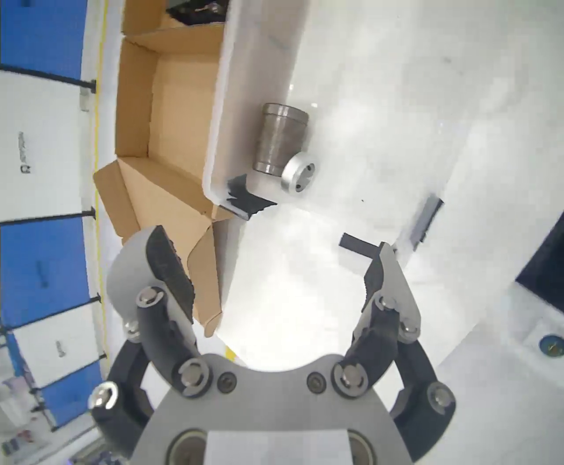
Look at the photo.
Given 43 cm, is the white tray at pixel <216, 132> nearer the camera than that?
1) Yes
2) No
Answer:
1)
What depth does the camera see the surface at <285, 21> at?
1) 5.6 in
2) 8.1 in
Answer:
2)
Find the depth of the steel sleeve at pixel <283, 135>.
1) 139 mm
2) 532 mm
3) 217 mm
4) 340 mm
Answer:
3)
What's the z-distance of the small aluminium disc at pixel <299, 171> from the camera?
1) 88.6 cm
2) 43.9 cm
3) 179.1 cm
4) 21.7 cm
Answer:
4)
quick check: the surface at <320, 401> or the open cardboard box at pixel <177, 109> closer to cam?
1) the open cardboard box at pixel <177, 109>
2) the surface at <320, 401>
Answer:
2)
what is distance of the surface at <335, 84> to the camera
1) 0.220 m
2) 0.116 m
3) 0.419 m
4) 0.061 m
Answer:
1)
